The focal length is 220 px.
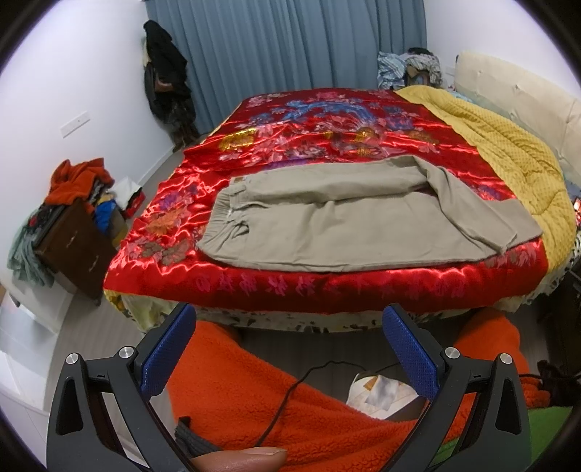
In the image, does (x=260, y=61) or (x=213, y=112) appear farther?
(x=213, y=112)

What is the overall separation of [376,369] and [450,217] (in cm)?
52.9

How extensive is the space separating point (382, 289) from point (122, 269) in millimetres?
575

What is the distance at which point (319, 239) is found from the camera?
0.409m

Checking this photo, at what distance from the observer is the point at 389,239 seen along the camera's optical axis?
15.38 inches

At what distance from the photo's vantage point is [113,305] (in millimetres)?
503

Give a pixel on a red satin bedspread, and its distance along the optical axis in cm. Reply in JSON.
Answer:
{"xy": [327, 145], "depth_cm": 68.2}

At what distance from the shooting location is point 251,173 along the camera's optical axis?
62.2cm

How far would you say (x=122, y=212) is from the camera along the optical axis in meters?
1.400

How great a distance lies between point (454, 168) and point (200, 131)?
2.776 m

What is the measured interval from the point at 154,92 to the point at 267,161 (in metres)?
2.037

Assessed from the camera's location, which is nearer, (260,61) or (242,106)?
(242,106)

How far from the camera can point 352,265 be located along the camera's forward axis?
35.3 cm

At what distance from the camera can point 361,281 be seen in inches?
13.66

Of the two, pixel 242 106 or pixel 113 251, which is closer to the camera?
pixel 113 251

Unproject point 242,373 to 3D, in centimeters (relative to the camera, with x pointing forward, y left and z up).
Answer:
(24.7, 5.9, -17.2)

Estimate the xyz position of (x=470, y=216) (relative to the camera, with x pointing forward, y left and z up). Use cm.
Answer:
(39.0, -41.9, 5.3)

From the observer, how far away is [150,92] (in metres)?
1.589
